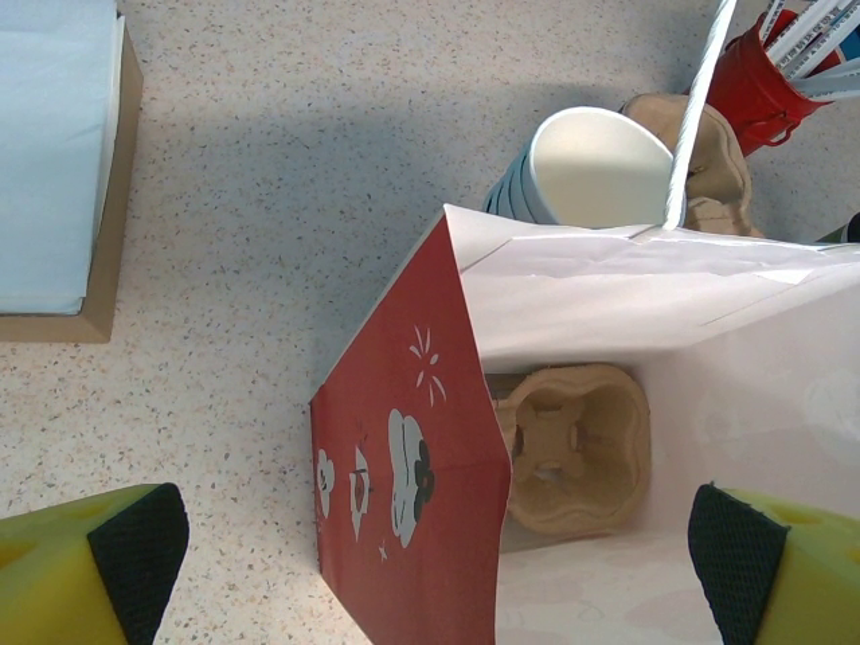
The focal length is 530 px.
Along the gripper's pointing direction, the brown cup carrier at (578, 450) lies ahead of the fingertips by 22.9 cm.
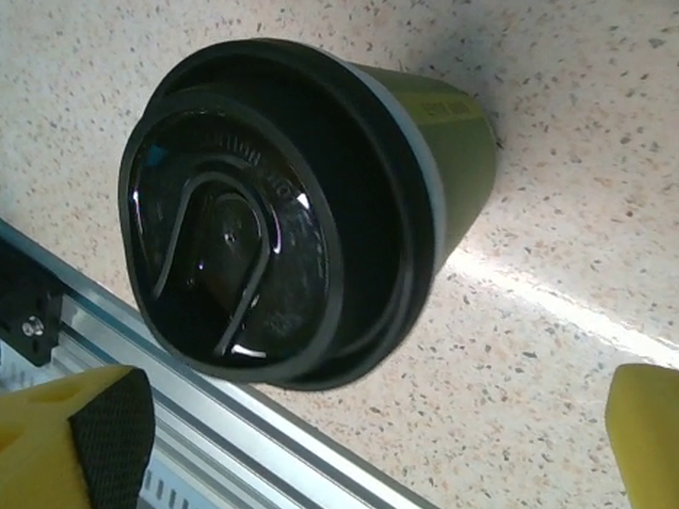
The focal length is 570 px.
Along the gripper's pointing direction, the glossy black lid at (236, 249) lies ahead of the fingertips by 4.4 cm.
